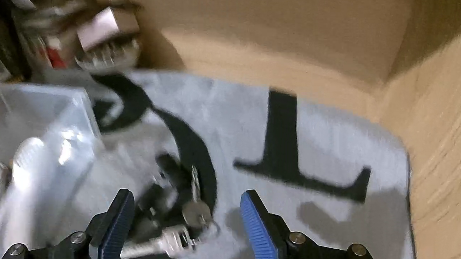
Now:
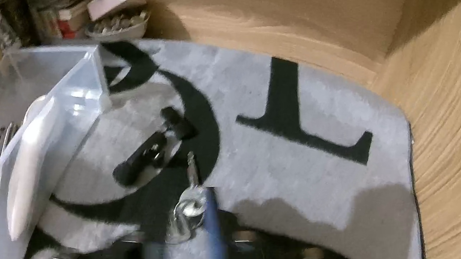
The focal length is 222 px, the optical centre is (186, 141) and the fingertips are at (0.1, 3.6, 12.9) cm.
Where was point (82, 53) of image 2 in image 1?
[72, 96]
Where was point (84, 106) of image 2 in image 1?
[76, 150]
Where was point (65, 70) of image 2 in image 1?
[55, 111]
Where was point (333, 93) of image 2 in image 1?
[332, 127]
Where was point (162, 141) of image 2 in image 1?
[158, 191]
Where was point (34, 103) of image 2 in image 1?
[25, 144]
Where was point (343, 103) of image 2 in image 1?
[342, 138]
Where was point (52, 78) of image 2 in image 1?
[42, 118]
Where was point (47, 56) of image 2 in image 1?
[36, 95]
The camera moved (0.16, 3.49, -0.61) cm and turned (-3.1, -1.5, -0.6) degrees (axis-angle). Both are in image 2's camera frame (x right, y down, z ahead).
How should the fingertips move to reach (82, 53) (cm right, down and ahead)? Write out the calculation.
Same point in image 1: (72, 96)
Lens distortion: too large to triangulate
Depth ~ 19.1 cm
Right of the camera ~ -10.3 cm
Down from the camera ~ -8.7 cm
From the fingertips = (right, down, depth) - fingertips = (-10.3, -8.7, 19.1) - (0.1, 3.6, 12.9) = (-10.4, -12.3, 6.2) cm
Between the fingers? no
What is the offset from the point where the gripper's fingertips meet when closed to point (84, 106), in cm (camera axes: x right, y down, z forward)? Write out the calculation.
Same point in image 1: (76, 150)
Lens distortion: too large to triangulate
Depth ~ 23.3 cm
Right of the camera ~ -11.7 cm
Down from the camera ~ -4.0 cm
From the fingertips = (right, down, depth) - fingertips = (-11.7, -4.0, 23.3) - (0.1, 3.6, 12.9) = (-11.8, -7.6, 10.4) cm
Between the fingers? no
